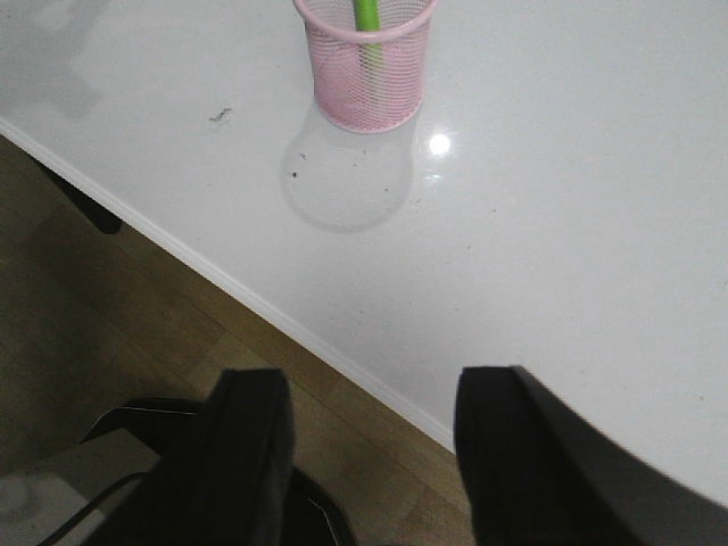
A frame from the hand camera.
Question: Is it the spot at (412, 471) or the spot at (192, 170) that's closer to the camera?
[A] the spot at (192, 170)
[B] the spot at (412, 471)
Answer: A

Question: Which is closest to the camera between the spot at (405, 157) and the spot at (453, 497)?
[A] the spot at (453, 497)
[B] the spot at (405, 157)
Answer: B

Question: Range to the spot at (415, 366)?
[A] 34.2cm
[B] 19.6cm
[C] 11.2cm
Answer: A

